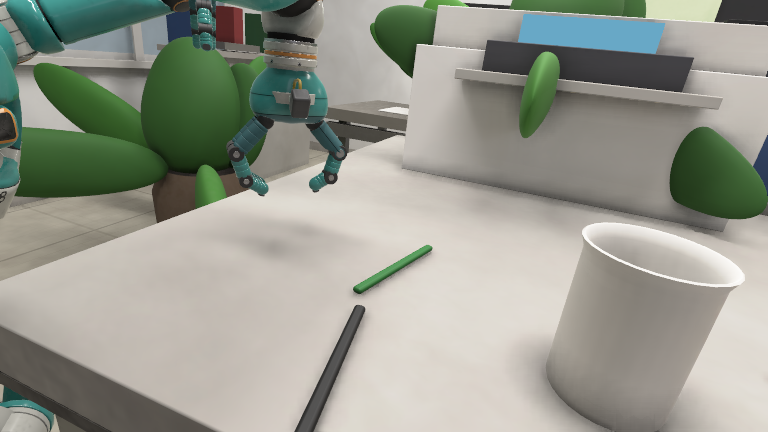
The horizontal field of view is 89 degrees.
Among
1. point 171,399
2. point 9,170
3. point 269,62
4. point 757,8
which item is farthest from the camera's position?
point 757,8

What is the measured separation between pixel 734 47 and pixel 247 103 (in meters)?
1.86

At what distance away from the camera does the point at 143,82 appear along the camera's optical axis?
3.12 metres

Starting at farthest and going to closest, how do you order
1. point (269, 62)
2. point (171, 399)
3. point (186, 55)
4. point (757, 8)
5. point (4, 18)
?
1. point (757, 8)
2. point (186, 55)
3. point (4, 18)
4. point (269, 62)
5. point (171, 399)

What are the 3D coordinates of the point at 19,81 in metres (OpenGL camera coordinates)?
(-2.205, 0.814, -2.385)

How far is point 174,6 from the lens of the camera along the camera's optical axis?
806 mm

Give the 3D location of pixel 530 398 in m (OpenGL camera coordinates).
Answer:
(0.116, -0.145, -0.313)

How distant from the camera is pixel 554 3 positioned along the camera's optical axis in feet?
2.80

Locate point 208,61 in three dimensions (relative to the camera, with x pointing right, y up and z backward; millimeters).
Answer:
(-825, 726, -1853)

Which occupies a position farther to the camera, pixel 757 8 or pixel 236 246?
pixel 757 8

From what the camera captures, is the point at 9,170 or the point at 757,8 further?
the point at 757,8

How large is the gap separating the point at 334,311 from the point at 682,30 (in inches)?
31.00

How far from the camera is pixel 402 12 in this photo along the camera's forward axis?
84.4 cm

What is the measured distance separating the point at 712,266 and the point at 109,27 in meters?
1.01

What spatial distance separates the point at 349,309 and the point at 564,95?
25.44 inches

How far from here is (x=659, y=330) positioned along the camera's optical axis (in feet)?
0.85

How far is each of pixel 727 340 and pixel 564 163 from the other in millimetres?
472

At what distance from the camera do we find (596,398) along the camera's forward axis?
29.1 cm

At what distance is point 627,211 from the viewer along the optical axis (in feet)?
2.65

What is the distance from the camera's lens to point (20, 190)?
1.53 metres

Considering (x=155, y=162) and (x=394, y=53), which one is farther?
(x=155, y=162)

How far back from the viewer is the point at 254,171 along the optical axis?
339.3cm

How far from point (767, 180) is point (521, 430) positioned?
1.02 m
